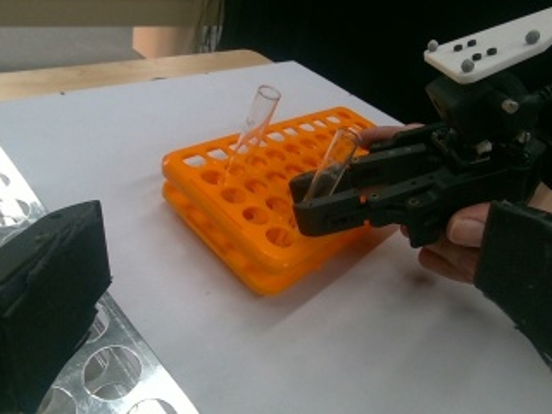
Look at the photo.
Where along the depth axis is the spot at pixel 71,183, counting from the camera? Report lengths in centimeters. Tell me briefly.
Answer: About 28.5 cm from the camera.
Could you estimate how far the spot at pixel 309,292 is from the camera? Report lengths in centimeters. Tell me briefly.
Answer: 27.2 cm.
Would you say the spot at pixel 528,25 or the spot at pixel 440,361 is farther from the camera? Answer in a sentence.
Answer: The spot at pixel 440,361 is more distant.
Need to know if the spot at pixel 142,309 is further from the camera than the spot at pixel 528,276. Yes or no?
Answer: yes
Estimate depth: the spot at pixel 537,252. Report lengths in centimeters. Tell me briefly.
Answer: 7.8 cm.
